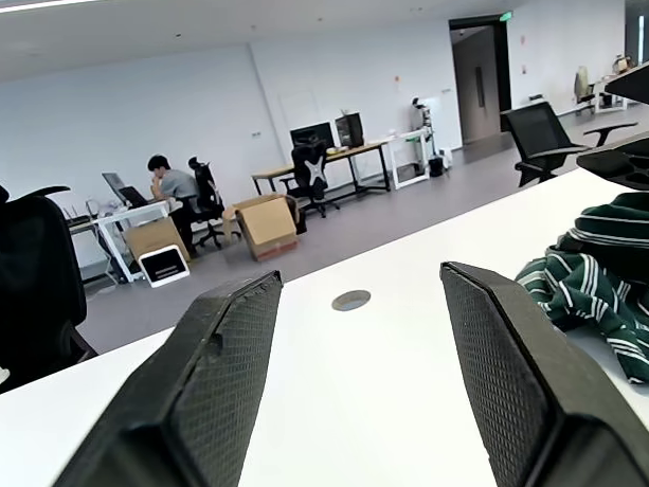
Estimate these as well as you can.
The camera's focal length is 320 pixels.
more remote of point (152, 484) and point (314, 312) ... point (314, 312)
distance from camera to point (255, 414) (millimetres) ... 79
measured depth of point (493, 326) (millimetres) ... 63
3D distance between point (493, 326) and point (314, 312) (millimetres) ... 401
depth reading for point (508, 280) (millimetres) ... 73
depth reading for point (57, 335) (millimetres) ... 908
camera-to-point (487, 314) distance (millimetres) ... 66
